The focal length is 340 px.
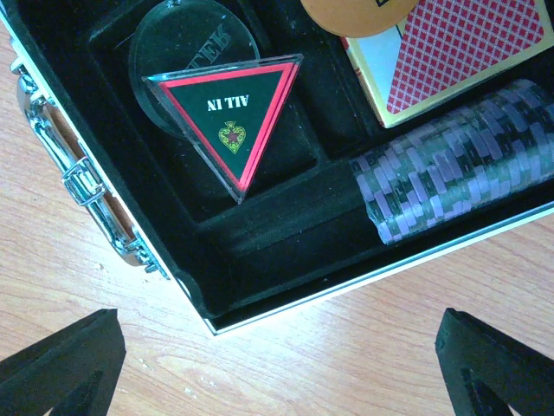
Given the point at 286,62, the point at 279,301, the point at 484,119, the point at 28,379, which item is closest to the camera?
the point at 28,379

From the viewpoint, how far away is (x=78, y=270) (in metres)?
0.215

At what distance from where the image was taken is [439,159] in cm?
12.3

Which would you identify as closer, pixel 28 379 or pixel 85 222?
pixel 28 379

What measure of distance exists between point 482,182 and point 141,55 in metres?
0.152

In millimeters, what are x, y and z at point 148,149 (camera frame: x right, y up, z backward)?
(-62, 28, -162)

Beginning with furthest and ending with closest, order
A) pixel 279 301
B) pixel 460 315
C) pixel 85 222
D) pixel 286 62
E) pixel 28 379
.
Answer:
pixel 85 222, pixel 279 301, pixel 286 62, pixel 460 315, pixel 28 379

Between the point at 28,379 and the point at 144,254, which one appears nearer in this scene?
the point at 28,379

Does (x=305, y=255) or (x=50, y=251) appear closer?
(x=305, y=255)

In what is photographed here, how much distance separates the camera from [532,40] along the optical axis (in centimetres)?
12.1

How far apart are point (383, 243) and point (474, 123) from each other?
55 millimetres

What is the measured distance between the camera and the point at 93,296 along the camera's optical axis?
0.721 feet

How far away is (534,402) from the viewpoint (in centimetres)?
6.0

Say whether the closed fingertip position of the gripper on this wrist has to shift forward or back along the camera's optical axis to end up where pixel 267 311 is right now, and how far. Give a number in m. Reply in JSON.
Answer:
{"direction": "forward", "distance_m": 0.069}

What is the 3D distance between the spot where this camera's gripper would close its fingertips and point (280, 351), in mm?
129

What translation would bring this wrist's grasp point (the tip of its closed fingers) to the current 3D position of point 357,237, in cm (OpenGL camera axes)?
(3.7, 2.0, -6.6)

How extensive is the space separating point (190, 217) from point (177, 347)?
105mm

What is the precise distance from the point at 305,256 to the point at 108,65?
13.0 cm

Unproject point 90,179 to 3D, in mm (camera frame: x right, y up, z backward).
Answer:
(-92, 14, -166)

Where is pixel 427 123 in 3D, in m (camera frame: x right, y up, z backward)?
(0.060, 0.034, -0.136)

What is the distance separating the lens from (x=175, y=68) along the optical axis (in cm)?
15.4

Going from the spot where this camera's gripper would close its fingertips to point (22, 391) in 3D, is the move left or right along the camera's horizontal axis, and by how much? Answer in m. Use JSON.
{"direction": "left", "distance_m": 0.046}

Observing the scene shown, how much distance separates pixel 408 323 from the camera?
0.630ft

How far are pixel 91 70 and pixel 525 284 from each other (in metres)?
0.237

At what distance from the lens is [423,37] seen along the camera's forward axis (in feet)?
0.409

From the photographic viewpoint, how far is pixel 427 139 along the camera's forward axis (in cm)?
12.8

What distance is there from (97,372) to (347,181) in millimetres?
122
